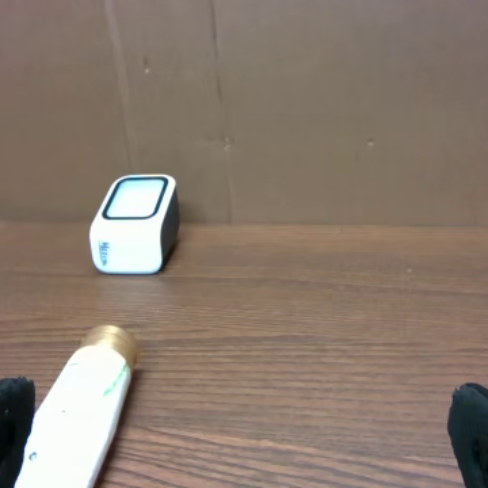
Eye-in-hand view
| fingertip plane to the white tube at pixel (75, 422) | 14.2 cm. |
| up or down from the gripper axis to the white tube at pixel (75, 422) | Down. |
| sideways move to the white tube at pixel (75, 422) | Left by 11.1 cm. |
